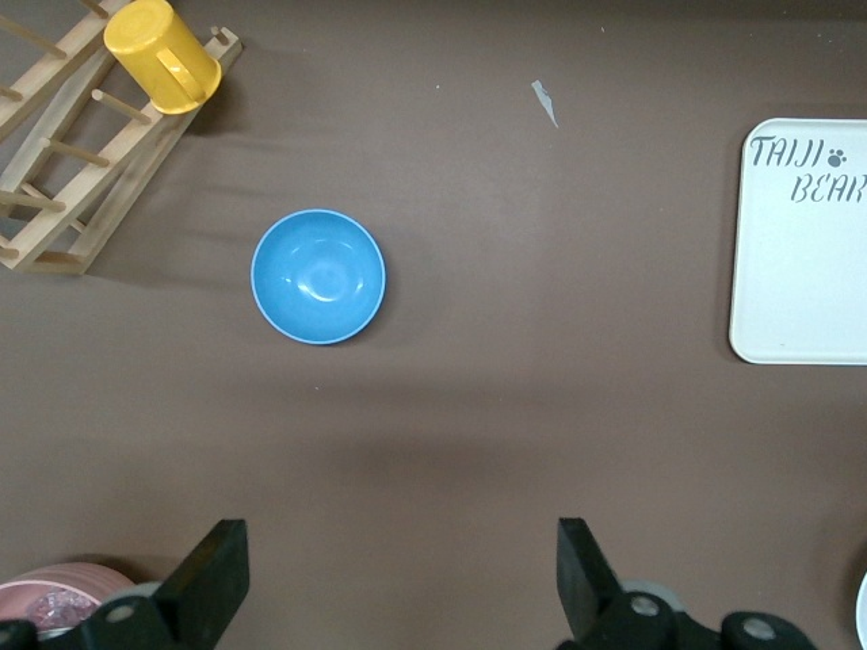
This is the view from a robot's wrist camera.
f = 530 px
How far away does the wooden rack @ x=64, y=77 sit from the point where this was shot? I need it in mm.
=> Roughly 511 millimetres
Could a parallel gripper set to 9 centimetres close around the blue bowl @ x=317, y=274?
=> No
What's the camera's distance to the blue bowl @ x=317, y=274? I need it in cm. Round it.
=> Roughly 56 centimetres
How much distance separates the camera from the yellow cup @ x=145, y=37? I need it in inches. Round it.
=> Roughly 17 inches
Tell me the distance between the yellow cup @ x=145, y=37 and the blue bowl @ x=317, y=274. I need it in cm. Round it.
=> Roughly 25 centimetres
